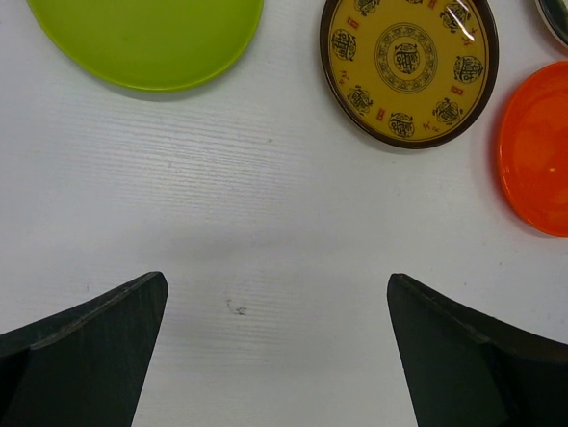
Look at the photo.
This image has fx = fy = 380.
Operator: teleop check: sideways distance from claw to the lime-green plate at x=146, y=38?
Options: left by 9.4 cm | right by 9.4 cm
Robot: left by 9.4 cm
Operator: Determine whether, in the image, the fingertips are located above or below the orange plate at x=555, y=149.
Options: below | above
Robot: below
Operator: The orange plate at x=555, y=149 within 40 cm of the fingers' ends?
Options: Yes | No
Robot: Yes
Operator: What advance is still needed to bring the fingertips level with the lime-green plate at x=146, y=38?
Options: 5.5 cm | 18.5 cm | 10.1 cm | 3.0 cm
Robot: 18.5 cm
